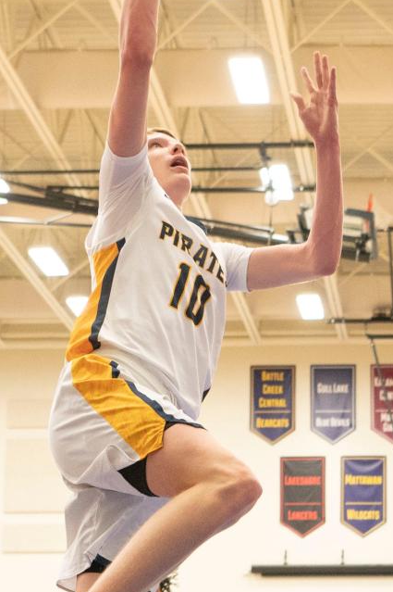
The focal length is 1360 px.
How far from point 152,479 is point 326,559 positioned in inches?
857

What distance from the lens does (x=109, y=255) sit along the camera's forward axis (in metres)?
3.75

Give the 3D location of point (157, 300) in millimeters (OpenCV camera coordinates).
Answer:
(-106, 13, 3715)

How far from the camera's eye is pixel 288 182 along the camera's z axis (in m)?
18.3

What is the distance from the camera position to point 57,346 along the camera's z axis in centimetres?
2675

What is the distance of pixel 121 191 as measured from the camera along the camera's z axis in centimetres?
373

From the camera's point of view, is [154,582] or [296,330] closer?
[154,582]

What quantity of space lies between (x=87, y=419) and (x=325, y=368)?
22643mm

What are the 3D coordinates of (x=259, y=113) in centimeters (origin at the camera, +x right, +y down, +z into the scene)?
(93, -267, 2023)

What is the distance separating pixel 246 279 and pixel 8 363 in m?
22.9

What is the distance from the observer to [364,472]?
24.9 m

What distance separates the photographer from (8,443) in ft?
85.5

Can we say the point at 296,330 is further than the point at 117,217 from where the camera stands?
Yes

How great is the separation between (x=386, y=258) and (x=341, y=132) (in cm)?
380

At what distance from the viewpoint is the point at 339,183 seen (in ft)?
13.8

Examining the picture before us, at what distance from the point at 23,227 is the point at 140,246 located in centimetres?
1810

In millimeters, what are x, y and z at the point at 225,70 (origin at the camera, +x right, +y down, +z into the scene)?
(358, -2786, 17174)

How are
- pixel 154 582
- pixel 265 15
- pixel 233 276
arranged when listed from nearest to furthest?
1. pixel 154 582
2. pixel 233 276
3. pixel 265 15

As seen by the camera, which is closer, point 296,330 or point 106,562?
point 106,562

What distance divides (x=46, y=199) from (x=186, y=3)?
10.5ft

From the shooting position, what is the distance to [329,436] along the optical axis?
25.3 m

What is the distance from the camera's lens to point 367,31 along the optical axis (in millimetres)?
18427

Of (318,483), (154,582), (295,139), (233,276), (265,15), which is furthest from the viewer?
(318,483)
